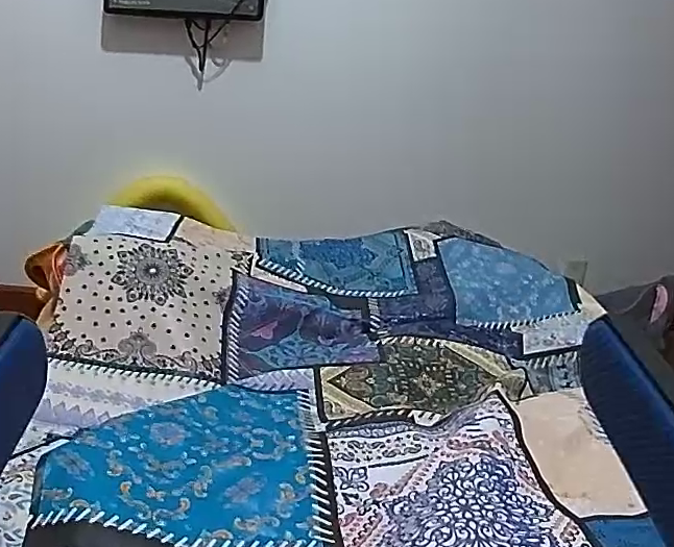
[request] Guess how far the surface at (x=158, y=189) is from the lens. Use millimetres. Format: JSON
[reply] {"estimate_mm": 1602}
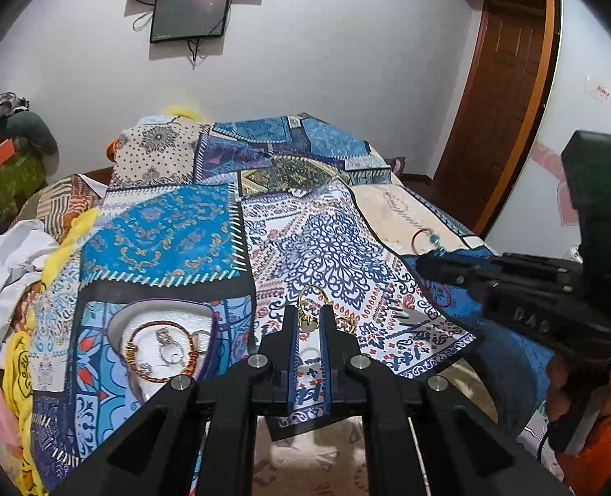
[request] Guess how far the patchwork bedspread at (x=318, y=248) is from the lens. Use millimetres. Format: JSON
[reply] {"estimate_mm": 247}
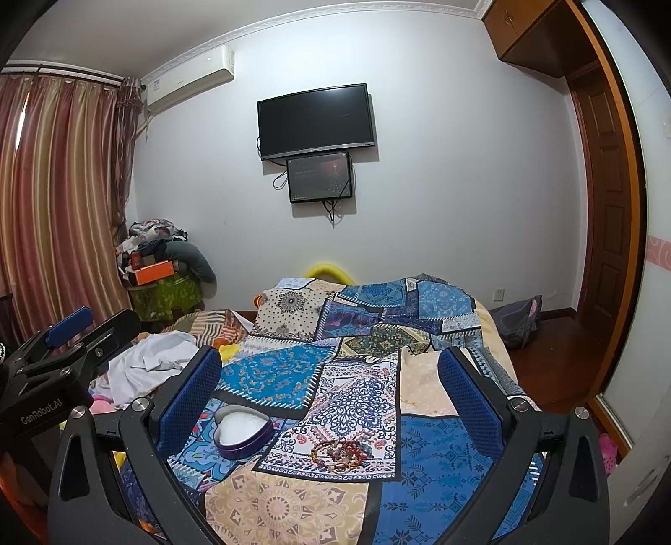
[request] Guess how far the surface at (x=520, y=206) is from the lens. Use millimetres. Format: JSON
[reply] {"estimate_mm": 1360}
